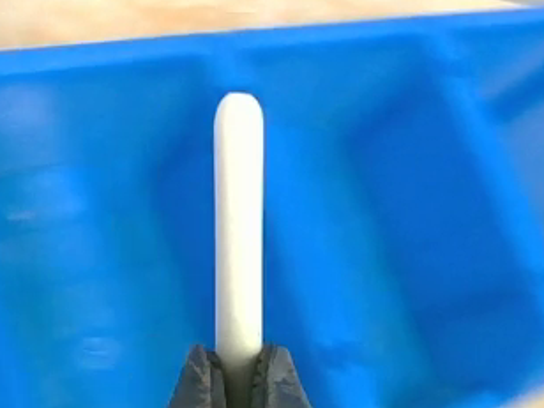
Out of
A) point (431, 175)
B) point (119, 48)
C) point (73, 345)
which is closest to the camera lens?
point (119, 48)

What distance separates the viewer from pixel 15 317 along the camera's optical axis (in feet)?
1.300

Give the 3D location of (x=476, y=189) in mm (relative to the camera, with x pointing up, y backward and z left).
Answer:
(8, -455, -119)

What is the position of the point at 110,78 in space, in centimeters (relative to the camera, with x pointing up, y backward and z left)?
(5.9, -36.4, 7.7)

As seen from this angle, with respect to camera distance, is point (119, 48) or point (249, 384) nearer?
point (249, 384)

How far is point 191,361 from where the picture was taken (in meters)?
0.133

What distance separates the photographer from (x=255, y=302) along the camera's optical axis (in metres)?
0.135

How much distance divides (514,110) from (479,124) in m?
0.165

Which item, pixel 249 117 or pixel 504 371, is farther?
pixel 504 371

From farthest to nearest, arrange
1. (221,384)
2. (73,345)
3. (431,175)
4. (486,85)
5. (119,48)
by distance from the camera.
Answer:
(486,85)
(431,175)
(73,345)
(119,48)
(221,384)

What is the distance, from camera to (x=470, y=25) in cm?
48.4

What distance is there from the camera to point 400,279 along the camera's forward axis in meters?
0.519

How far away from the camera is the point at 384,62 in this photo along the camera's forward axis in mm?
473

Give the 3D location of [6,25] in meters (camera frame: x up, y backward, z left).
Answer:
(0.107, -0.464, 0.161)

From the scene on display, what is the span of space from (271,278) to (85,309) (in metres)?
0.115

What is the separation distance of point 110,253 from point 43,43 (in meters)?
0.140

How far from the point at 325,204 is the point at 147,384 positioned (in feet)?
0.584

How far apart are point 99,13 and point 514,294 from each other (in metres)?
0.311

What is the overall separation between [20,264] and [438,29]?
279mm

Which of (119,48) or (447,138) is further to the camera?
(447,138)

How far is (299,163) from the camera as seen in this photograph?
20.61 inches

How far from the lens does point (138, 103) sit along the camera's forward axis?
398 millimetres

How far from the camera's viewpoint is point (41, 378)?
1.282 ft
